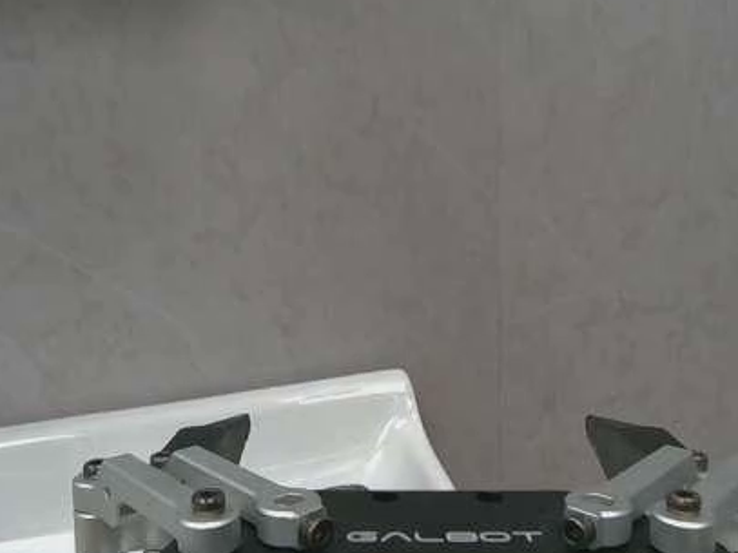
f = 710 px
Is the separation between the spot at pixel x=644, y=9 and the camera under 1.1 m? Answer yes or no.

yes

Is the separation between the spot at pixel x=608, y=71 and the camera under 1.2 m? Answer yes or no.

yes

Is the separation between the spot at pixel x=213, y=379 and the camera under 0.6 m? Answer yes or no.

yes

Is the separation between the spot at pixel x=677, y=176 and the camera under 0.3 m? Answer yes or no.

no

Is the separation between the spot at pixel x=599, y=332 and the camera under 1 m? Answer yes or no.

yes

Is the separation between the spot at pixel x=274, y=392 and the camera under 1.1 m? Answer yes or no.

yes

